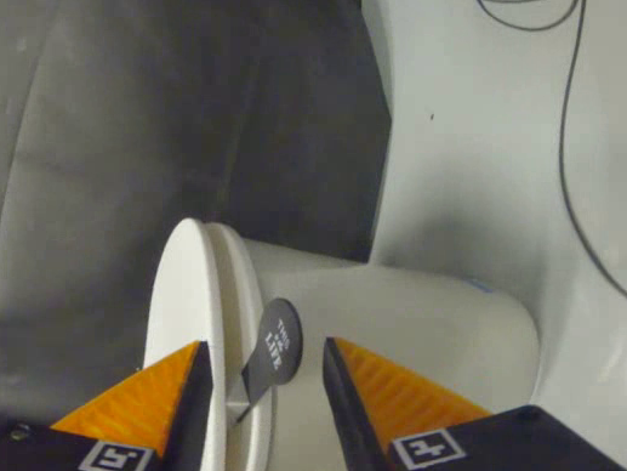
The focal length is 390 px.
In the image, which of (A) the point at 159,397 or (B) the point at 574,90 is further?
(B) the point at 574,90

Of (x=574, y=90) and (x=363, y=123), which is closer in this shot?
(x=574, y=90)

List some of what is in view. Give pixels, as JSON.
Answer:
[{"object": "toilet lid", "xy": [193, 296]}]

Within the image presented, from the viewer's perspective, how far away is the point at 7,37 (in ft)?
1.19

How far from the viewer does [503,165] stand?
15.10 inches

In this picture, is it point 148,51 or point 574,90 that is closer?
point 574,90

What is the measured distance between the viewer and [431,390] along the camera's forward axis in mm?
106

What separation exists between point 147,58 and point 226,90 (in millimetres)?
130

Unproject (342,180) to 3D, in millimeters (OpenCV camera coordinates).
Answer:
(46, -98, 606)

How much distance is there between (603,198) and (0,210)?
0.74m

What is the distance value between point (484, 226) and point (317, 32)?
438mm

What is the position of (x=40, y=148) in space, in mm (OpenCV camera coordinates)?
(-387, -126, 444)

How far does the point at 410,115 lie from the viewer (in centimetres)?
56.5

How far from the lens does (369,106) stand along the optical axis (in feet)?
2.00

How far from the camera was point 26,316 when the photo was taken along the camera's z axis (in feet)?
1.67

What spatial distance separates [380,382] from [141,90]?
0.53m

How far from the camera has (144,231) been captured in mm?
539

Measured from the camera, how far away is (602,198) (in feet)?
0.87
